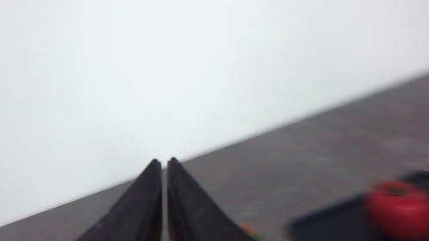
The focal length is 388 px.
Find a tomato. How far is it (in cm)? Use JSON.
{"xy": [398, 210], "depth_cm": 51.4}
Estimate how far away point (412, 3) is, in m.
0.938
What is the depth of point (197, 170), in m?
0.802
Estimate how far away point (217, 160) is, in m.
0.820
